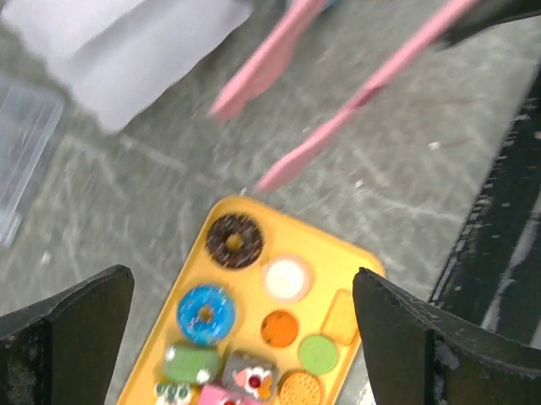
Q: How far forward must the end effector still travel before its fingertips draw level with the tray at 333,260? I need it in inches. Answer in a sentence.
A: The approach depth from the fingertips to the tray at 333,260 is about 7.5 inches.
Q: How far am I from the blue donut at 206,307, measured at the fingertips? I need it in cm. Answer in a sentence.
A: The Euclidean distance from the gripper fingertips to the blue donut at 206,307 is 32.3 centimeters.
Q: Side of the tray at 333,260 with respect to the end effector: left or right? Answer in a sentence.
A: In the photo, the tray at 333,260 is found to the right of the gripper.
